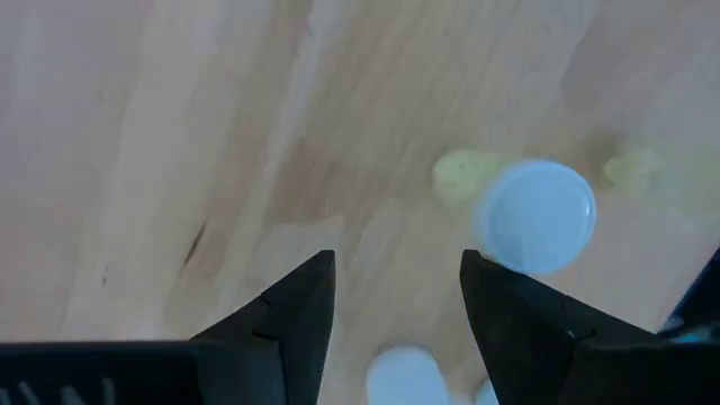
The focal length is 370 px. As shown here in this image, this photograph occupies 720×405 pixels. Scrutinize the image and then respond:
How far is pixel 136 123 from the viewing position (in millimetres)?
172

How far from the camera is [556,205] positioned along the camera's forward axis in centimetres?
8.7

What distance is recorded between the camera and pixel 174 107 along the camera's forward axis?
0.172 metres

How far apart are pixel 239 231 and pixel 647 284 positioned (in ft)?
0.589

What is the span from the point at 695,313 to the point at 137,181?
29.6cm

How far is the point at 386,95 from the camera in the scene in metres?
0.133

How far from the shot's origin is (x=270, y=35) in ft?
0.542

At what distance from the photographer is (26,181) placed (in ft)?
0.579

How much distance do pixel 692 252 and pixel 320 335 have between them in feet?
0.565

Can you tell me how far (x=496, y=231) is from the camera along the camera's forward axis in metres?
0.089

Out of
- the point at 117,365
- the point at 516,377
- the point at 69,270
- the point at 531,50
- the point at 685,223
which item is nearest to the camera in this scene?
the point at 117,365

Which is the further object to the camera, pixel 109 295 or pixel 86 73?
pixel 109 295

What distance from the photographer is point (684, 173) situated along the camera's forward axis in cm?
14.8

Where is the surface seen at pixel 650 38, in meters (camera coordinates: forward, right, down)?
(0.133, 0.106, -0.062)

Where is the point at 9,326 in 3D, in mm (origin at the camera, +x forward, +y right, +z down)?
(198, -194, 66)

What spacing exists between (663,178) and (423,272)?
10.6 centimetres

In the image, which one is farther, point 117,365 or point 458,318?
point 458,318

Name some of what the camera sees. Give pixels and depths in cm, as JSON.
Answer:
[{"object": "white-capped bottle", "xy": [534, 216], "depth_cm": 8.7}]
